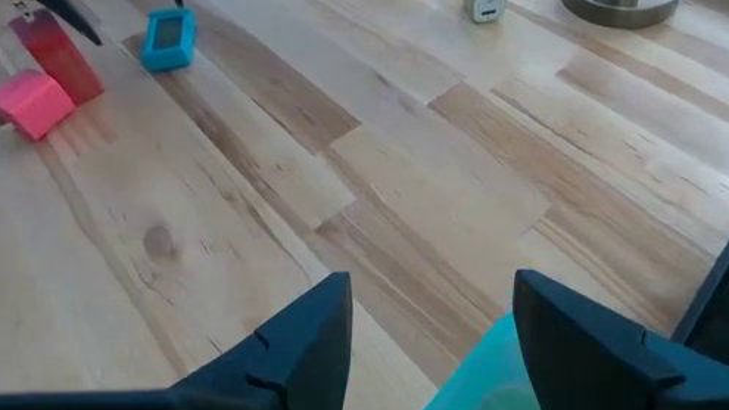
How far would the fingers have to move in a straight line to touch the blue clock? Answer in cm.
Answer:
Estimated at 39.1 centimeters.
